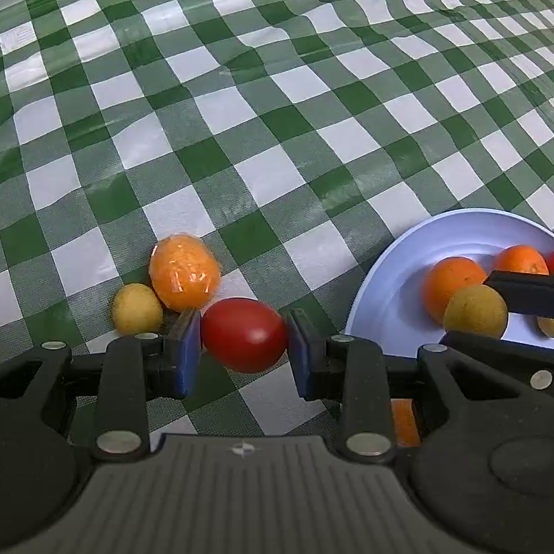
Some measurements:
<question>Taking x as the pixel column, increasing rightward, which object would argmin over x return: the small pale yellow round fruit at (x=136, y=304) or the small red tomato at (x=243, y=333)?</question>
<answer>the small pale yellow round fruit</answer>
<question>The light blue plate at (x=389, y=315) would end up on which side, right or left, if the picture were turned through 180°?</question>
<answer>left</answer>
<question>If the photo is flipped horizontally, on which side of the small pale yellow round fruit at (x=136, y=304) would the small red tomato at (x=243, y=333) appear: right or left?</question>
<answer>left</answer>
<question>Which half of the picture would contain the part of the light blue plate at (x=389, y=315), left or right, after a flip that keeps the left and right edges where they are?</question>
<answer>right</answer>
